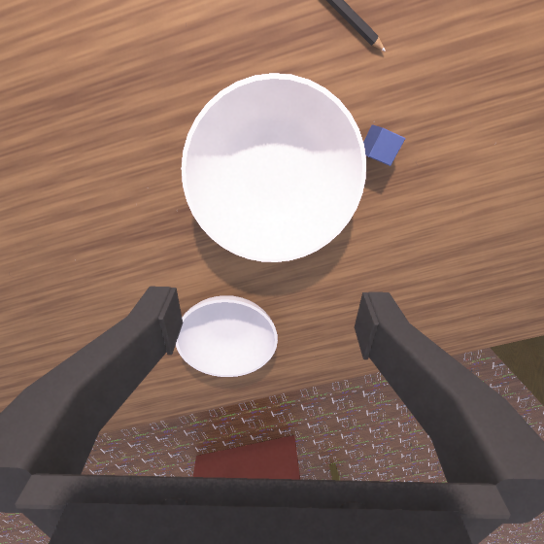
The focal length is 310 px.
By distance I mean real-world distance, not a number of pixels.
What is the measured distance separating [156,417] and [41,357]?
16.7cm

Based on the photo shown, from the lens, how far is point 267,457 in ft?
5.475

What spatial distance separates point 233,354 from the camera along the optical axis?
0.375 meters

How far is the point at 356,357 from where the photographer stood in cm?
40.5

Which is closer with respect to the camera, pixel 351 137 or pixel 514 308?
pixel 351 137

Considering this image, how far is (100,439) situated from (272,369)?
1728mm

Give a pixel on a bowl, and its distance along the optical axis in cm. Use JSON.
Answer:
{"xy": [273, 167], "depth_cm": 27.7}

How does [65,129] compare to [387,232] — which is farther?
[387,232]

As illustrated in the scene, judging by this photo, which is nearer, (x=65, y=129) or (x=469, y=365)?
(x=65, y=129)

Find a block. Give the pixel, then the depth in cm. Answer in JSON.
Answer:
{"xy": [382, 145], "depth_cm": 25.0}

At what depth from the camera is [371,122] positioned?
10.50 inches

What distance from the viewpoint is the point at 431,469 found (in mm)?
2001

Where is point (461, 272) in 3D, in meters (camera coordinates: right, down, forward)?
(0.210, 0.001, 0.348)

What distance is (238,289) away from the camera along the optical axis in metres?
0.344

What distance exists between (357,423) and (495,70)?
5.862ft

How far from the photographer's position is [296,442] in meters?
1.774

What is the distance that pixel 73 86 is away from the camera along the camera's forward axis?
0.795 ft

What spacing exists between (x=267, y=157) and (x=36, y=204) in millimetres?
214

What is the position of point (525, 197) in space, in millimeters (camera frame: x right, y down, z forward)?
(248, -73, 308)
